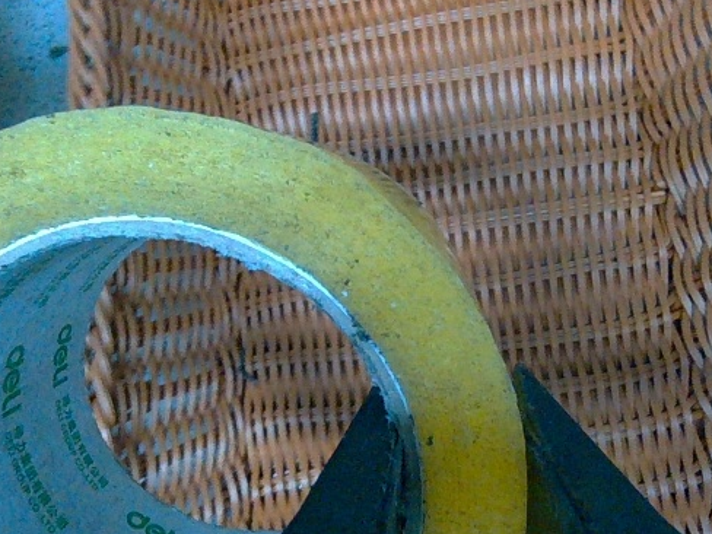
Tell me if pixel 587,512 is nearer to the camera than 3 centimetres. (yes/no) Answer: No.
depth of pixel 636,382
In cm, please. Answer: 20.8
Calculate the distance from pixel 636,382 to pixel 283,183. In cm, please. Answer: 18.1
Estimate how far from the lens pixel 283,183 is. In cm, please. Answer: 7.7
Depth reading at pixel 302,447? In cm, please. Answer: 22.7
depth from camera for pixel 216,492
In cm, please. Answer: 22.3
Distance between pixel 302,447 and pixel 587,512 please
In cm, please. Answer: 17.4
